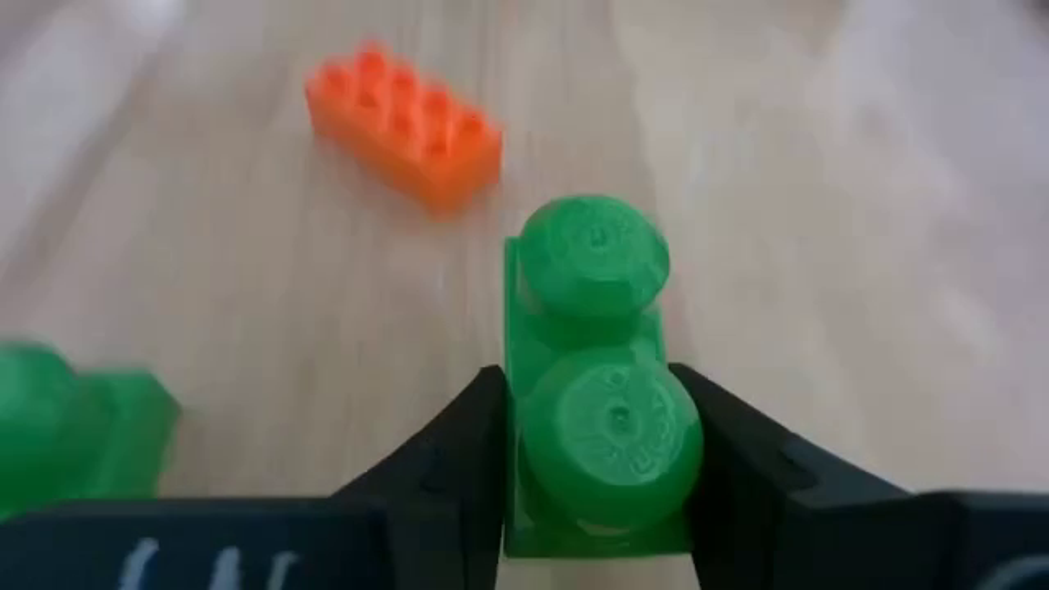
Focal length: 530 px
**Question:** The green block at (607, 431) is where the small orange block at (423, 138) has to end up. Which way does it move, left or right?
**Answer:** Right

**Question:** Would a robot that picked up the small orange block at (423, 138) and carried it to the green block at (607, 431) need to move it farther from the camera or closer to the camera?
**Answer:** Closer

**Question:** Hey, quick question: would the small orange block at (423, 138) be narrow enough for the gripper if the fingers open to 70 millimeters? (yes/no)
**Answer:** Yes

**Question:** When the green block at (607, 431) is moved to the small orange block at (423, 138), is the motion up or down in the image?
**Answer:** Up

